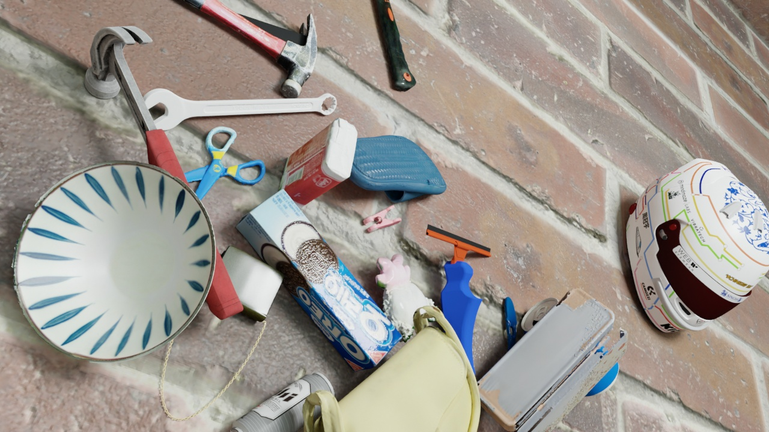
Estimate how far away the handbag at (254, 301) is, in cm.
57.3
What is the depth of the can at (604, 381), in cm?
83.5
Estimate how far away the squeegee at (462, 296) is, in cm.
75.0
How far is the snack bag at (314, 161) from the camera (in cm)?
67.0
